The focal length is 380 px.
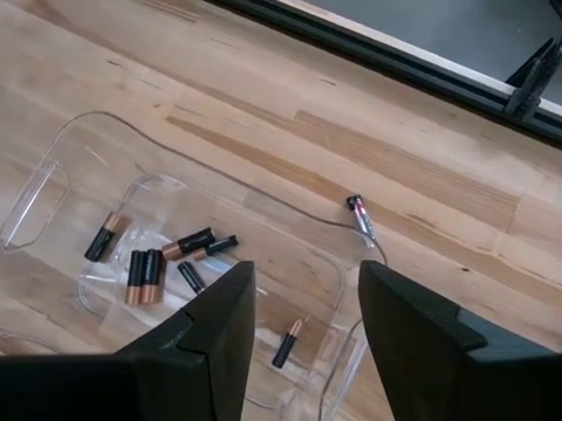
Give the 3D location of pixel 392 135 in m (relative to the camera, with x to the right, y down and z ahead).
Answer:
(0.110, -0.074, 0.375)

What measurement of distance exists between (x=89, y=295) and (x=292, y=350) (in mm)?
196

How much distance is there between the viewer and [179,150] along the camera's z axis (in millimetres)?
381

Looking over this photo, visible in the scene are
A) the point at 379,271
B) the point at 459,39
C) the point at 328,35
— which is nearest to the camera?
the point at 379,271

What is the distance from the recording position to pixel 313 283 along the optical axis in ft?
1.14

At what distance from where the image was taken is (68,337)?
1.136 feet

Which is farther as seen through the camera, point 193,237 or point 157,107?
point 157,107

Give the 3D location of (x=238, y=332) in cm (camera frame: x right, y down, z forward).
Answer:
(-0.9, 2.5, 7.6)

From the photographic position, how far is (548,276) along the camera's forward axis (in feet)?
1.12

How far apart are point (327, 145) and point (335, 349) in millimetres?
191

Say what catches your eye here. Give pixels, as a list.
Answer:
- clear plastic bin (34,222)

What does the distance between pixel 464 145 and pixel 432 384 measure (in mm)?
351

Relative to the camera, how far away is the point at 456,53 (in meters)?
1.37

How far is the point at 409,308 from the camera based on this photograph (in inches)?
2.95

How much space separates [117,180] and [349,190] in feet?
0.75

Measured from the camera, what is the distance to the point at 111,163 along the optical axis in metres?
0.38

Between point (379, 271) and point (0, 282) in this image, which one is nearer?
point (379, 271)

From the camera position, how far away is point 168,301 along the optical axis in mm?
350
